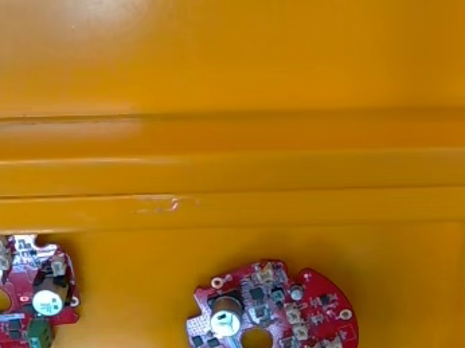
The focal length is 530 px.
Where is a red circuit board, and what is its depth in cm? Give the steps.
Pixel: (308, 327)
Edge pixels: (189, 341), (356, 322)
Span in pixels = √((356 − 189)² + (341 − 322)²) = 168 px
True span ≈ 9.0 cm
Depth = focal length × true span ÷ span in pixels = 530 × 9.0 ÷ 168 = 28.4 cm
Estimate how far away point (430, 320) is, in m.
0.29
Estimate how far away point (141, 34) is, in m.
0.24
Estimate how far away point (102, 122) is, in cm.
24.9
